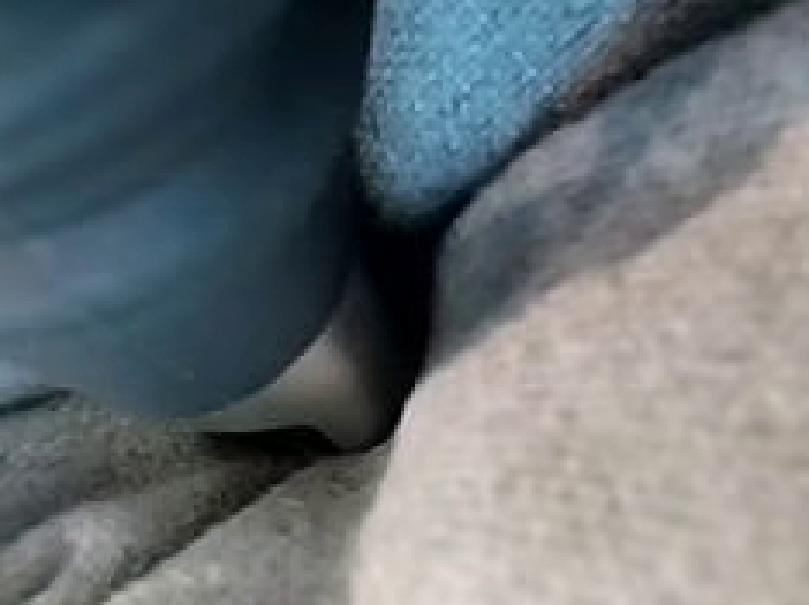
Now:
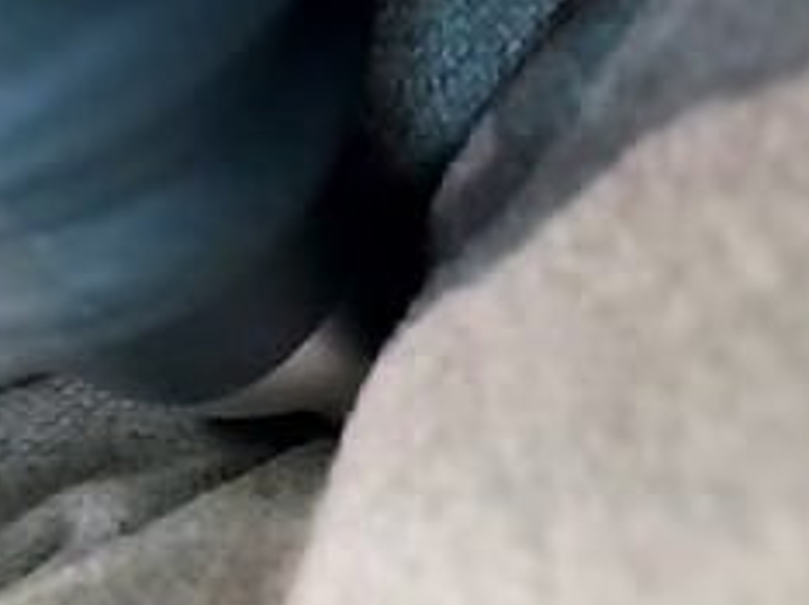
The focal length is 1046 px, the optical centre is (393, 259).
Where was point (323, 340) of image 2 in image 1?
on the gripper
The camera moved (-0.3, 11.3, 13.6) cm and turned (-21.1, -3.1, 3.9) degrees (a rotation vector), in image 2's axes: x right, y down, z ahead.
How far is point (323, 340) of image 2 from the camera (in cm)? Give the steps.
Same point in image 1: it moves with the camera, so can't triangulate
Depth by eye: about 7.4 cm
